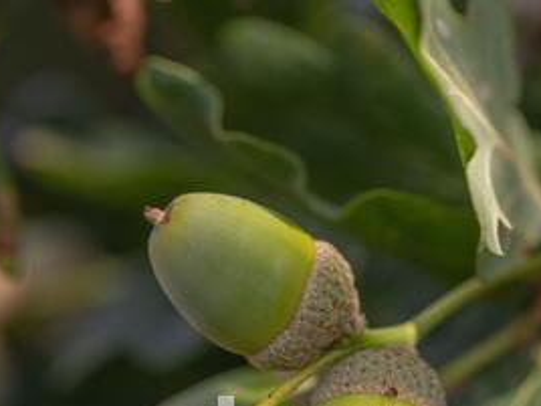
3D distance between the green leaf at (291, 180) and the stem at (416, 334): 4.2 centimetres
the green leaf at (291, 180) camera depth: 38.6 centimetres
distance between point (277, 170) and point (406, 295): 6.2 centimetres
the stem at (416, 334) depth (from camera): 35.3 centimetres
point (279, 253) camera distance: 33.8 centimetres
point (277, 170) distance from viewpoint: 38.7 centimetres
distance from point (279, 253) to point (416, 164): 8.2 centimetres
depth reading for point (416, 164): 41.6 centimetres
